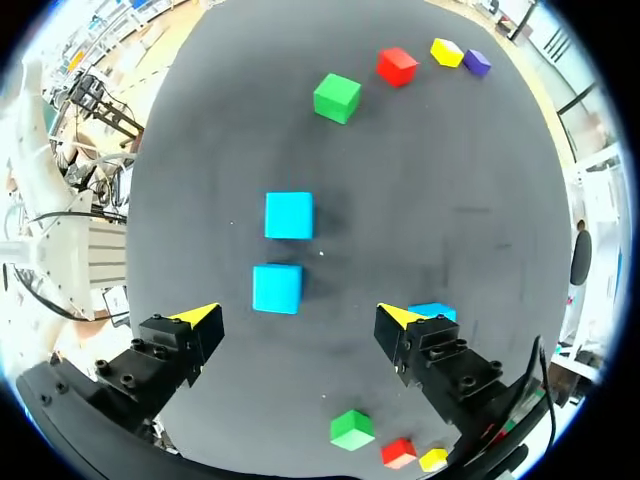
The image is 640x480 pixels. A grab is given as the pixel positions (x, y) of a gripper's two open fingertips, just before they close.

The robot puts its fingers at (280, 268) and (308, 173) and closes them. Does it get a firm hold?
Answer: No

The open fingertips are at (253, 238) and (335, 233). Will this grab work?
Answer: Yes

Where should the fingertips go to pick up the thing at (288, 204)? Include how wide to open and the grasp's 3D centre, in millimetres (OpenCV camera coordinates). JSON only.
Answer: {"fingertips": [[259, 220], [328, 219]], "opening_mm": 52, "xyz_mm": [-9, -10, 157]}

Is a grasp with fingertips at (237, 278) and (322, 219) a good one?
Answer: No

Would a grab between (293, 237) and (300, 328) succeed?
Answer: No

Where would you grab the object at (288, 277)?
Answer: [[248, 282], [316, 286]]

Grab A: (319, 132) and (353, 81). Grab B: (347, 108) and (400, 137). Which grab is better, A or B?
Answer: A

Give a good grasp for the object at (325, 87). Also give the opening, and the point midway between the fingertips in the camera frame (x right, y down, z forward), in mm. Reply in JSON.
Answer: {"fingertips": [[311, 93], [364, 115]], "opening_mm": 53, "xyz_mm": [28, -116, 162]}

